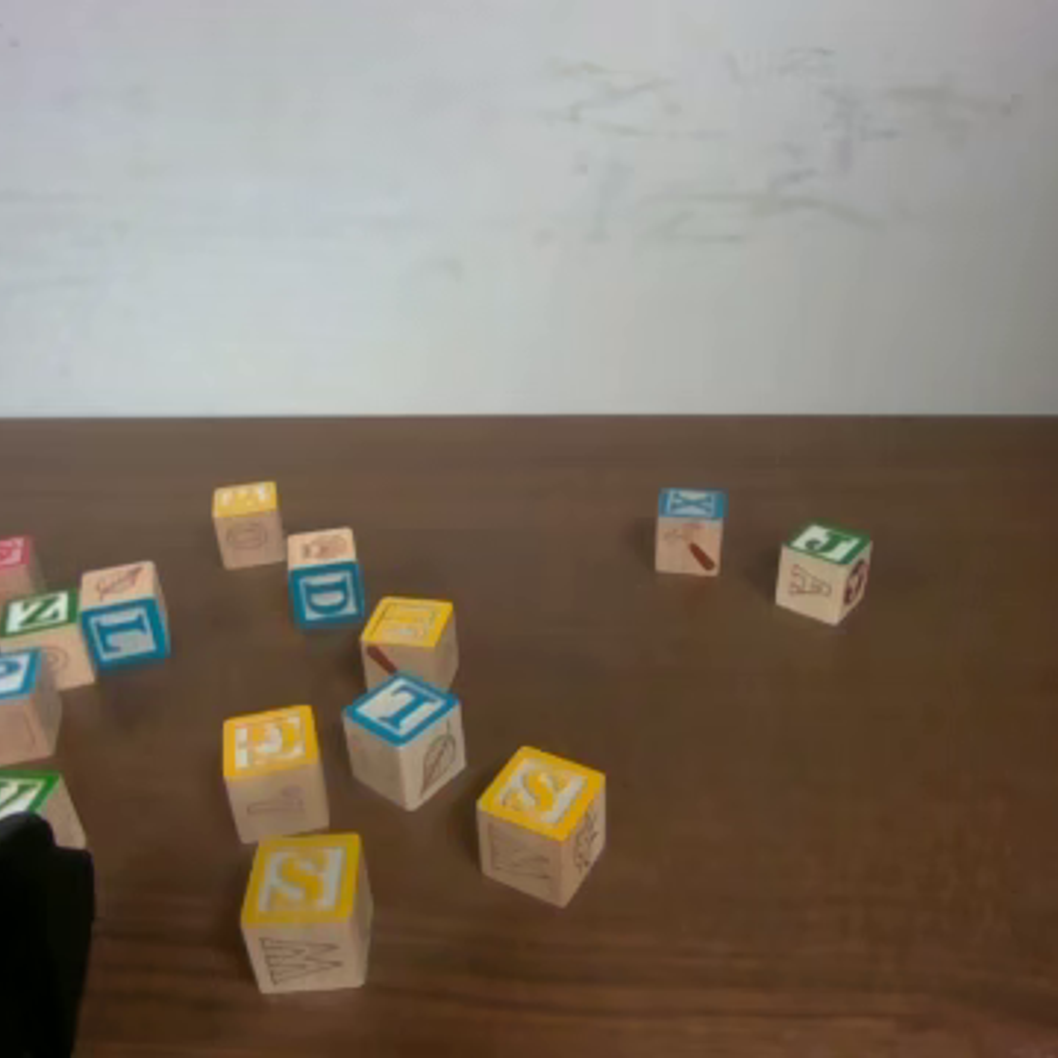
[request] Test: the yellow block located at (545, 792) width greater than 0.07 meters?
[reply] no
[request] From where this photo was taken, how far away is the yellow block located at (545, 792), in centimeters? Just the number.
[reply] 29.4
